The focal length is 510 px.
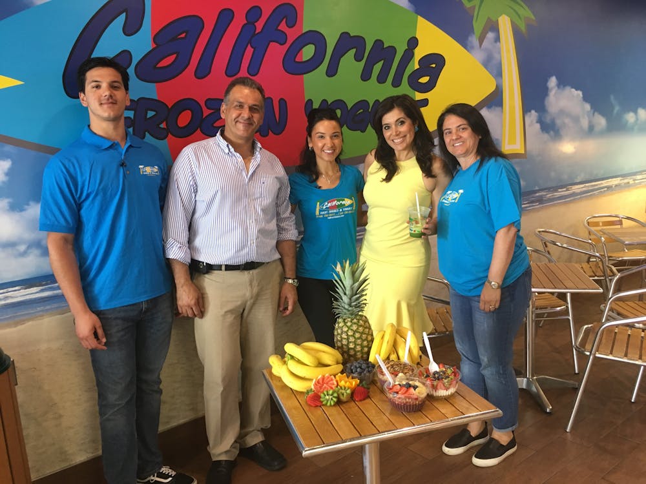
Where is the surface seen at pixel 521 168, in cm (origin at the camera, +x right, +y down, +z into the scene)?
(189, -70, 490)

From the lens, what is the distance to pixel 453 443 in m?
2.83

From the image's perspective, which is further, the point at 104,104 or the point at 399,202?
the point at 399,202

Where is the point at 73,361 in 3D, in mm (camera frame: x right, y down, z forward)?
(-1198, 577, 2473)

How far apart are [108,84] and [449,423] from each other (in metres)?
1.87

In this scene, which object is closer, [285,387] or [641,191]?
[285,387]

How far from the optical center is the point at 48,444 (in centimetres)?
245

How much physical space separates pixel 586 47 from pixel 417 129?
370 centimetres

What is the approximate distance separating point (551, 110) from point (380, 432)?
455cm

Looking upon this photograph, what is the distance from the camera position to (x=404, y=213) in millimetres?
2652

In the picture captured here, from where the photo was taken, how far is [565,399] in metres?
3.39

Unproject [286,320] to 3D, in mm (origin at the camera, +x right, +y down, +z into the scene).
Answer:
(-232, 500, 3271)

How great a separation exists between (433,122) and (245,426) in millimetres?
2558

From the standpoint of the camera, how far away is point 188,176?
2398 millimetres

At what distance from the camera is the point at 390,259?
270 cm

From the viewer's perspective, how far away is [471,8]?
164 inches

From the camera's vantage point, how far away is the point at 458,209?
2.48m

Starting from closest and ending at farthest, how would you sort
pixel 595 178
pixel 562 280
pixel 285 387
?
pixel 285 387, pixel 562 280, pixel 595 178

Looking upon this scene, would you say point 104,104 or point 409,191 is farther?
point 409,191

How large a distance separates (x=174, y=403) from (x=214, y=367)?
54 cm

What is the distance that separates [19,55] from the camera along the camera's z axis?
2.21 metres

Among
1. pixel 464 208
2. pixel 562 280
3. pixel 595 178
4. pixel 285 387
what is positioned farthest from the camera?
pixel 595 178

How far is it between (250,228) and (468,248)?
41.8 inches
